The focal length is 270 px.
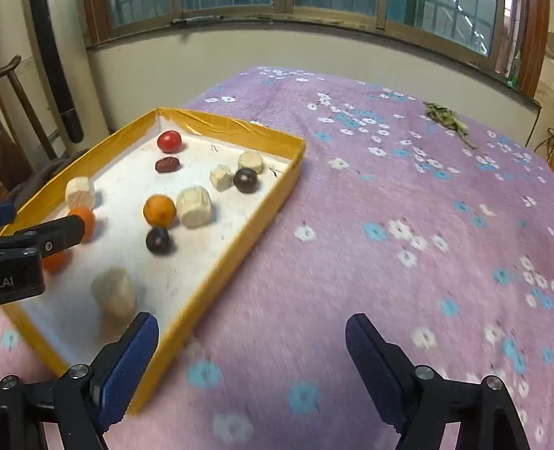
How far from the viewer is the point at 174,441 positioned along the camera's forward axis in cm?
12.4

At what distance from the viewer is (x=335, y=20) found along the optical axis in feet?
3.333

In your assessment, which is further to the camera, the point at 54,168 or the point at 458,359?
the point at 54,168

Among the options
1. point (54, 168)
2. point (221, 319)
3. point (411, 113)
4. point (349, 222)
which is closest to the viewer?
point (221, 319)

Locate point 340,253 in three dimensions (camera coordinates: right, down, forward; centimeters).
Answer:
(5.7, 2.5, 24.0)

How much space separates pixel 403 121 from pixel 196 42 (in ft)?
4.123

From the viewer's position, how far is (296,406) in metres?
0.149

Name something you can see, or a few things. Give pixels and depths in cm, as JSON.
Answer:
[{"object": "dark red date", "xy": [166, 165], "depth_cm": 29.6}, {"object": "red tomato", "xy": [169, 141], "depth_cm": 31.6}, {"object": "yellow-rimmed white tray", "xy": [252, 229], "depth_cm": 21.7}]

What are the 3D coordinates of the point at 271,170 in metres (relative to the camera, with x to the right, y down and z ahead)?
(-0.005, -0.064, 0.317)

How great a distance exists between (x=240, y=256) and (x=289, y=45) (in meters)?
1.254

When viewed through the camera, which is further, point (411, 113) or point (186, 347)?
point (411, 113)

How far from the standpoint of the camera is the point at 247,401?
0.150 meters

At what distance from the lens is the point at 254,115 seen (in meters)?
0.429

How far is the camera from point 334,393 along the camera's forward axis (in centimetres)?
15.6

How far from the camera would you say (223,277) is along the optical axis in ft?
0.635

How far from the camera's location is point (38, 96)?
43.63 inches

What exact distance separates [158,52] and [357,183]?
1.563m

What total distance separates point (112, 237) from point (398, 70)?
1287 mm
